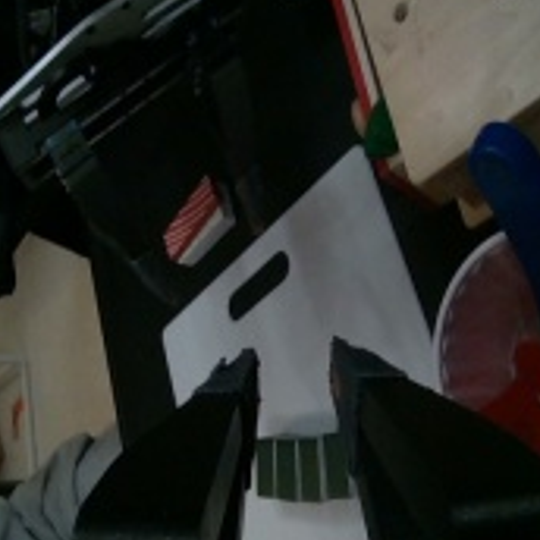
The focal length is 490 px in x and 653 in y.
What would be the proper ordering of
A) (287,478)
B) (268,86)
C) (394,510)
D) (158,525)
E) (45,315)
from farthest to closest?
(45,315) > (268,86) > (287,478) > (394,510) > (158,525)

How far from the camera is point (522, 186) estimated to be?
20.7cm

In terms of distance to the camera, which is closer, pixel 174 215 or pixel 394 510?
pixel 394 510

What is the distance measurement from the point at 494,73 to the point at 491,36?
0.051 feet

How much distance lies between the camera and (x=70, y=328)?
2.125m

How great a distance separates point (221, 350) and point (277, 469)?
12.9 centimetres

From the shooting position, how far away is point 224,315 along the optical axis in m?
0.505

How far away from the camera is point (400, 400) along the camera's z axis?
0.332 feet

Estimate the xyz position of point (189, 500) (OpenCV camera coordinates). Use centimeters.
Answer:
(-1.3, 2.7, 7.5)

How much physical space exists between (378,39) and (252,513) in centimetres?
32.4

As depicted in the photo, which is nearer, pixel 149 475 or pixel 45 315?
pixel 149 475

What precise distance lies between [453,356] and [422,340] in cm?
10.2

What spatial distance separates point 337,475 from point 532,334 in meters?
0.157

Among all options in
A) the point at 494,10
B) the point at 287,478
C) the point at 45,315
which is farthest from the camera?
the point at 45,315

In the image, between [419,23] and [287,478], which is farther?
[287,478]

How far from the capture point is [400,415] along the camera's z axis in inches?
3.76

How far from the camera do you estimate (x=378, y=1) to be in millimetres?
304

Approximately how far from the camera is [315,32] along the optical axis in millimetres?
472

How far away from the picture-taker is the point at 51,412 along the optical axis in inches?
84.60

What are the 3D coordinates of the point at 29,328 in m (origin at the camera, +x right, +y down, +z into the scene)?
(-1.172, 0.213, 2.375)

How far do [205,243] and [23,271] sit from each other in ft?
7.522

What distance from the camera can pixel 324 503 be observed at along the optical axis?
0.407 m

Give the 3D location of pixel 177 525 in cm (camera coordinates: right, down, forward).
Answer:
(-1.4, 2.8, 7.1)
